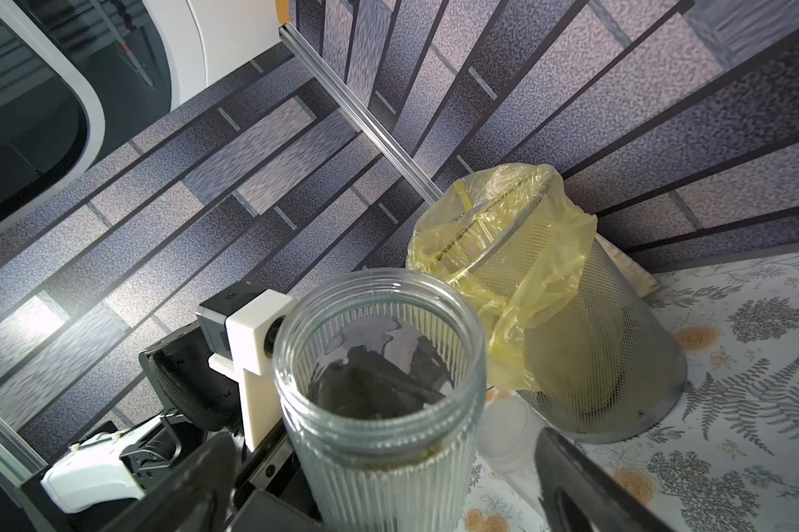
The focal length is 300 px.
Q: I need the approach-axis distance from the fingertips to the yellow bag @ (502,238).
A: The approach depth from the fingertips to the yellow bag @ (502,238) is about 22.3 cm.
Q: Lateral shift needed to align the end effector with the yellow bag @ (502,238)?
A: Laterally, the yellow bag @ (502,238) lies away from the gripper tips by 11.8 cm right.
